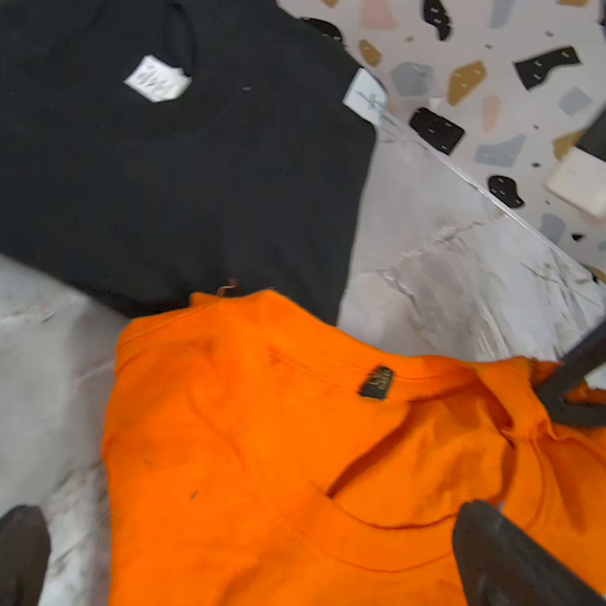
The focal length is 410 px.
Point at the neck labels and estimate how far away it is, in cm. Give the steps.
Pixel: (156, 79)
Edge pixels: (138, 66), (180, 95)
Span in pixels = sqrt((180 - 138)^2 + (95 - 66)^2) = 51 px
True span: about 2.9 cm
Depth = focal length * true span / span in pixels = 410 * 2.9 / 51 = 23.3 cm
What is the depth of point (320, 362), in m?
0.192
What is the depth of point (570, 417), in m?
0.208
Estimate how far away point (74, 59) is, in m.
0.223
